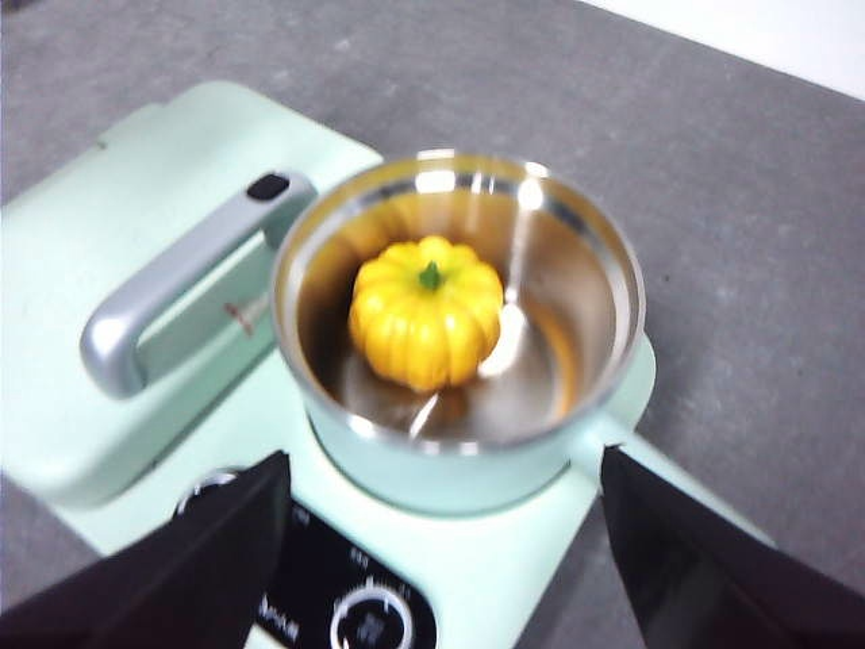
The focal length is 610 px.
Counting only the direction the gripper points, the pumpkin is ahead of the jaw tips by 0.17 m.
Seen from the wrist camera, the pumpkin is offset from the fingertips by 0.01 m left.
